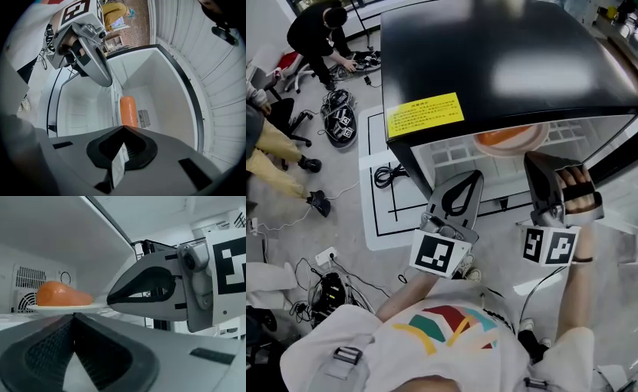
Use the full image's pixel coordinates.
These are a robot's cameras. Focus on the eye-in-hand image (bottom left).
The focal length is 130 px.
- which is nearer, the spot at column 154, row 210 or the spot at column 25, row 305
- The spot at column 25, row 305
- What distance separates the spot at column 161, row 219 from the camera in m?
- 2.98 m
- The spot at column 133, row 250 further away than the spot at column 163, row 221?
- No
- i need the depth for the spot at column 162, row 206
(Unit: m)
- 2.45 m
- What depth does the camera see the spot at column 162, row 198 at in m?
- 2.16 m
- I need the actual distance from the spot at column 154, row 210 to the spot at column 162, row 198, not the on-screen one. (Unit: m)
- 0.38 m
